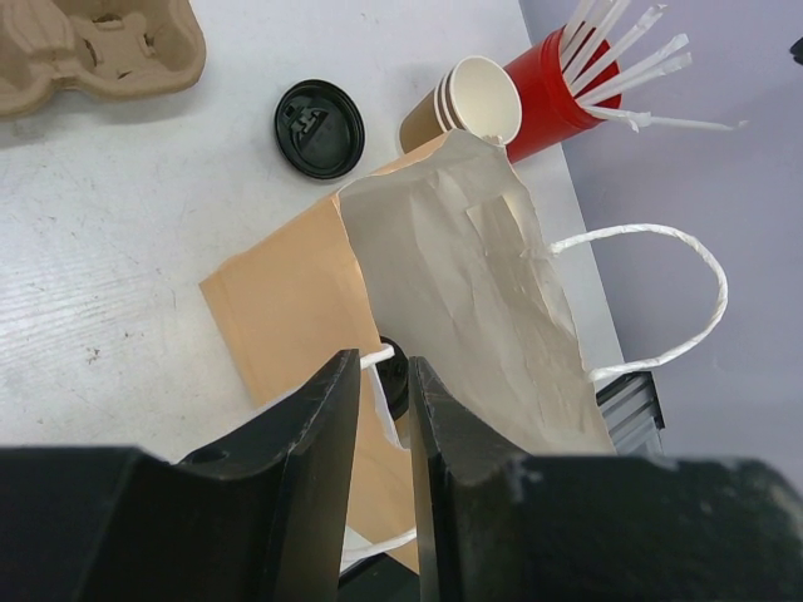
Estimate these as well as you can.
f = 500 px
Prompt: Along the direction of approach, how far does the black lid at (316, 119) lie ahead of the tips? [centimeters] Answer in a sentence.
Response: Along where the gripper points, the separation between its tips and the black lid at (316, 119) is 35.8 cm.

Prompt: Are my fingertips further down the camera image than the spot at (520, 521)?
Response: No.

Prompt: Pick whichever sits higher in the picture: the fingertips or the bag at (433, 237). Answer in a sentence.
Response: In the picture, the bag at (433, 237) appears higher than the fingertips.

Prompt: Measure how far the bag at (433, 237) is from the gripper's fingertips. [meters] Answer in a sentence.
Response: The straight-line distance between the gripper tips and the bag at (433, 237) is 0.198 m.

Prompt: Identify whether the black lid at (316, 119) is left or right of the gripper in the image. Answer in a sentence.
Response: In the photo, the black lid at (316, 119) is found to the left of the gripper.

